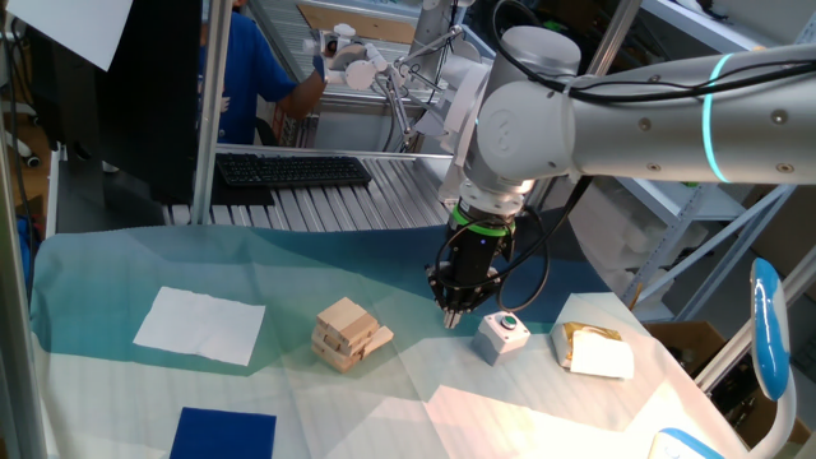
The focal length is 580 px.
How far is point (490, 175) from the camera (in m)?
0.748
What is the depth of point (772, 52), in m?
0.406
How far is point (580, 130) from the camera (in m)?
0.505
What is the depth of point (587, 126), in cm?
50.0
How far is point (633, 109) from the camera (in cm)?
46.6
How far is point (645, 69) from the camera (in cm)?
48.0
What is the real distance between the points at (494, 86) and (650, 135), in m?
0.289
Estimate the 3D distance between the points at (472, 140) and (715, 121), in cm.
37.6
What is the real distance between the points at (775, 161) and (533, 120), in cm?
20.3
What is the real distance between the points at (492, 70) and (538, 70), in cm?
9.0
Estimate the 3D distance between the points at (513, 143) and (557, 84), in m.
0.067
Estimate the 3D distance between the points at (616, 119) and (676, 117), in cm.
5.0
